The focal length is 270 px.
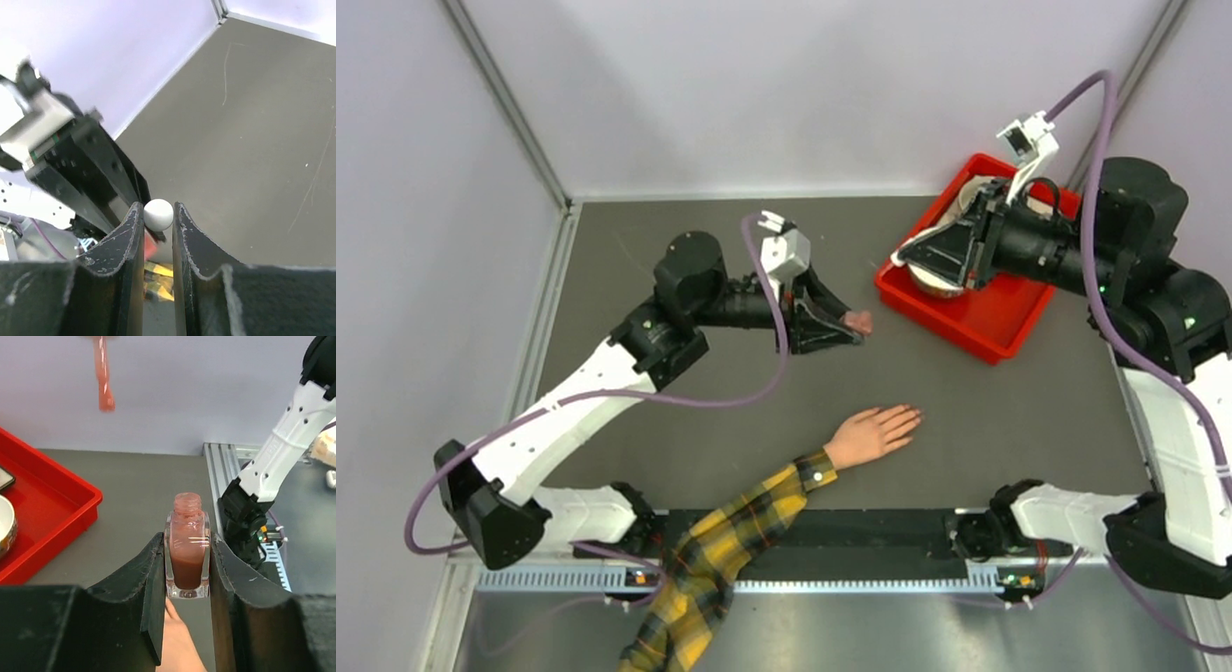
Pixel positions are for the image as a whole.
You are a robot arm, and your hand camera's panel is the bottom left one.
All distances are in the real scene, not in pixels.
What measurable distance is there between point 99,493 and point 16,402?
35.9cm

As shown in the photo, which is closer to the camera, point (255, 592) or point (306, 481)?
point (255, 592)

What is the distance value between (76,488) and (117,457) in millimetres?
191

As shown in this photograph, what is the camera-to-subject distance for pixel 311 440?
399mm

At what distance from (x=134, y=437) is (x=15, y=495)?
32.6 cm

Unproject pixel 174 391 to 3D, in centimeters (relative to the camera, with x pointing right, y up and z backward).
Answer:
(1.7, 27.4, -66.5)

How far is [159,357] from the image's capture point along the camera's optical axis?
0.60 metres

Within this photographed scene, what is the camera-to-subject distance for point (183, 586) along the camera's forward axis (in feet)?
0.40

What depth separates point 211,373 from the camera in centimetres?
63.2

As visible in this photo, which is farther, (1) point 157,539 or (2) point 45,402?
(2) point 45,402

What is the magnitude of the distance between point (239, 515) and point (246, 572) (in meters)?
0.40

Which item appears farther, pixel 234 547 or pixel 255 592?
pixel 234 547

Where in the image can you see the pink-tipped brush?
(104, 385)

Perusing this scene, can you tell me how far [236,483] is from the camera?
1.589ft

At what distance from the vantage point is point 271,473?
0.43 m

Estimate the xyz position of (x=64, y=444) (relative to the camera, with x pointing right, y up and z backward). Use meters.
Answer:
(-0.291, 0.166, -0.787)

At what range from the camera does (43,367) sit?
2.060ft

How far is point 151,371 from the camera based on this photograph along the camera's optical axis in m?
0.63
